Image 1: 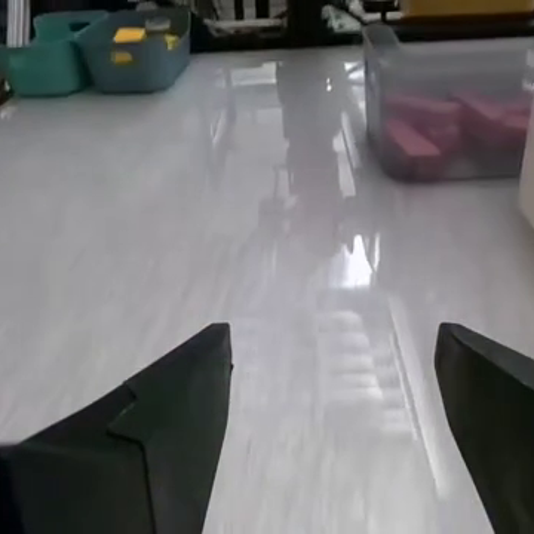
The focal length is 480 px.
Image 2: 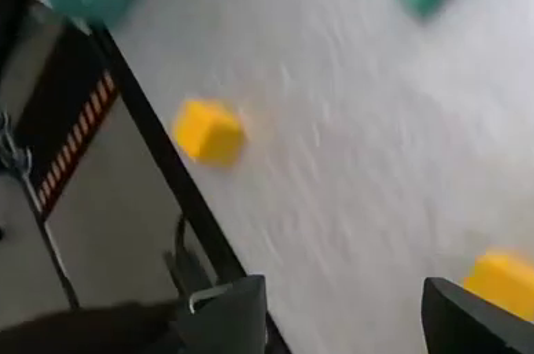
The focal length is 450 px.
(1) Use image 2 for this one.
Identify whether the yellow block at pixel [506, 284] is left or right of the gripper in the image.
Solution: It's right for the yellow block at pixel [506, 284].
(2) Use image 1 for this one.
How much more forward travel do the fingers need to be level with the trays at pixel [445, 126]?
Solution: About 283 millimetres, forward only.
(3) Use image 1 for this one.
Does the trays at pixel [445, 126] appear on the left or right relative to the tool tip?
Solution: Pretty sure it's right.
